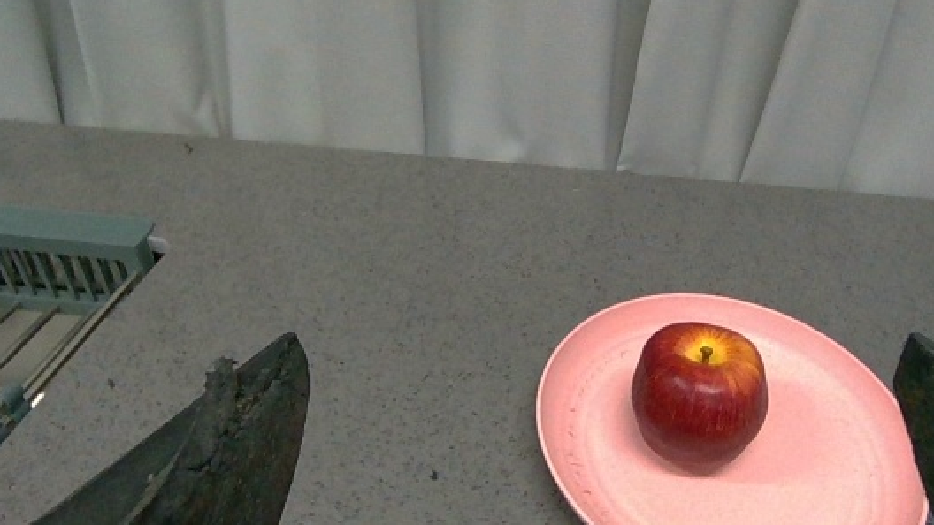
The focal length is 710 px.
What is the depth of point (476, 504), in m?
0.395
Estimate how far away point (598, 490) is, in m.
0.397
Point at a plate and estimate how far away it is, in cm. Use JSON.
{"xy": [832, 502], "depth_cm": 40.1}
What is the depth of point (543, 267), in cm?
58.7
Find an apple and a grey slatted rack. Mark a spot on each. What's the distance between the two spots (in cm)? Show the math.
Apple: at (699, 393), depth ≈ 37.6 cm
Grey slatted rack: at (36, 273), depth ≈ 62.6 cm
Difference across the image ≈ 53.4 cm
Depth difference = 62.6 - 37.6 = 25.0 cm
Straight-line distance = √(difference across the image² + depth difference²) = √(53.4² + 25.0²) = 59.0 cm
